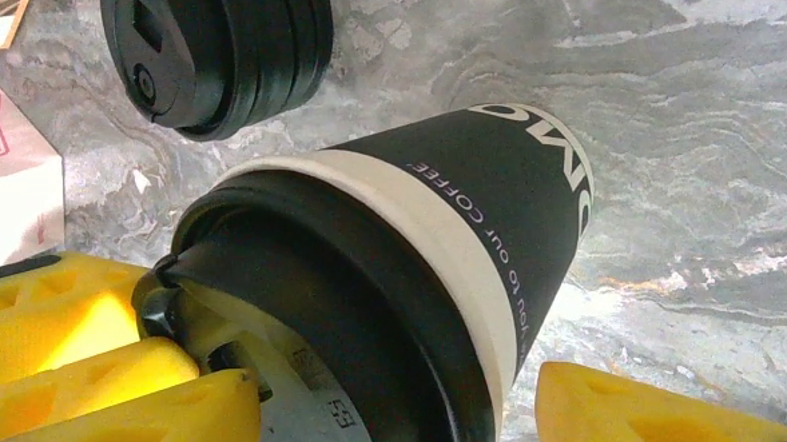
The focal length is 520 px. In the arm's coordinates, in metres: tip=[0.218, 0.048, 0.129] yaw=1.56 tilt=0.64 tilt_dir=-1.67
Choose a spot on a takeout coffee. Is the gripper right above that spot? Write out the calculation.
Takeout coffee: at (417, 234)
Going straight down, the gripper lands at: (397, 390)
Error right in the picture ~ -0.006 m (measured in the arm's xy plane; from this camera angle, the point appears right of the landing spot)
Error up in the picture ~ 0.023 m
Picture right, in the arm's axes = (cos(yaw), sin(yaw)) = (cos(1.56), sin(1.56)) = (0.011, 1.000)
Picture up, in the arm's axes = (-sin(yaw), cos(yaw)) = (-1.000, 0.011)
Move = error right * picture right + error up * picture up = -0.006 * (0.011, 1.000) + 0.023 * (-1.000, 0.011) = (-0.023, -0.006) m
New position = tip + move = (0.218, 0.048) + (-0.023, -0.006) = (0.195, 0.042) m
Length of the move = sqrt((-0.023)**2 + (-0.006)**2) = 0.024 m
Lined up (within 0.02 m)? 0.024 >= 0.02, so no
